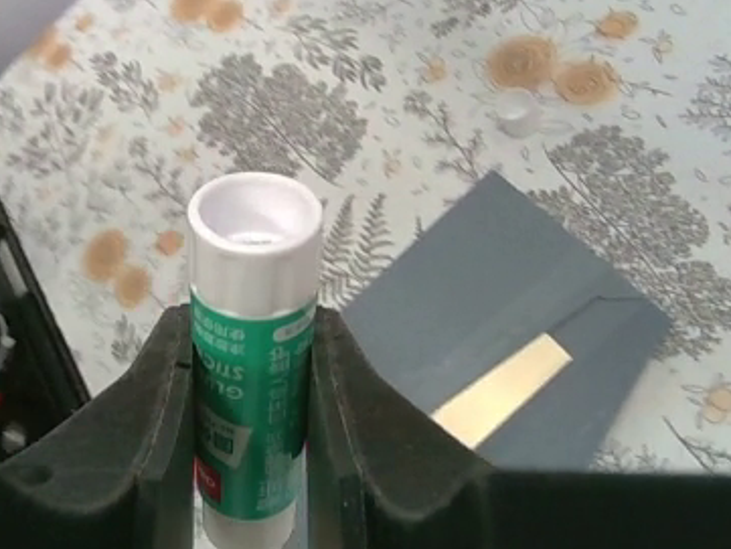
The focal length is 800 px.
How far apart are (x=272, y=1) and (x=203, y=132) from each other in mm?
114

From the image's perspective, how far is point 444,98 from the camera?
0.48 m

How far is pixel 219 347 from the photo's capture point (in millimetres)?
115

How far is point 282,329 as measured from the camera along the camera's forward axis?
0.11 m

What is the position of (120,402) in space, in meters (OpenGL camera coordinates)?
(-0.030, -0.015, -0.094)

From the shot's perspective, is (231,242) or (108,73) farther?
(108,73)

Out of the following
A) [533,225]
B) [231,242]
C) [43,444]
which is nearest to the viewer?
[43,444]

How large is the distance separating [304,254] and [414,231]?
0.35 metres

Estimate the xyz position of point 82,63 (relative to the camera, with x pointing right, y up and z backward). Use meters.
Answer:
(-0.238, 0.177, -0.637)

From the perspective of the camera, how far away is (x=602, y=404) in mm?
387

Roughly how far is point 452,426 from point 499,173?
141 millimetres

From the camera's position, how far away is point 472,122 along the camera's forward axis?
469 mm

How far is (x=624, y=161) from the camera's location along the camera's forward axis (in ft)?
1.40

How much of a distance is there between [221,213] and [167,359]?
22 millimetres

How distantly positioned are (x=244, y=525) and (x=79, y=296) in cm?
44.9

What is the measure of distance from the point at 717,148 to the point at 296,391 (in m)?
0.36

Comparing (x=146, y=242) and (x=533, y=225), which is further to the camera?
(x=146, y=242)

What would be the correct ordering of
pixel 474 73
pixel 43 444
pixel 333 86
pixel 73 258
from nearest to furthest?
pixel 43 444, pixel 474 73, pixel 333 86, pixel 73 258

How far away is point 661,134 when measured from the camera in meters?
0.42

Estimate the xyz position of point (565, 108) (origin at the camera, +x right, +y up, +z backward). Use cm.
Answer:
(10.9, 9.2, -44.9)

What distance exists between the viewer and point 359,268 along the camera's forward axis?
0.46 m

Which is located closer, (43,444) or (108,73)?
(43,444)

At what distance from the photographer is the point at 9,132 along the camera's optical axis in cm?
64.1
